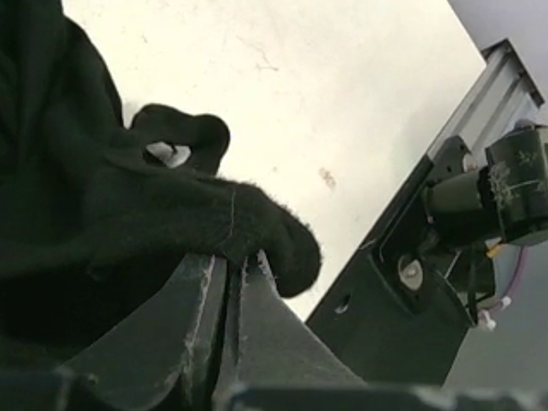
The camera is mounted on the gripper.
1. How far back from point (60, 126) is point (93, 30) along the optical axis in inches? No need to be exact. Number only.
3
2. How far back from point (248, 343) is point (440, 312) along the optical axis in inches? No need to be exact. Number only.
20
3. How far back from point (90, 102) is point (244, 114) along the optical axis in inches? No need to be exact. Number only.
5
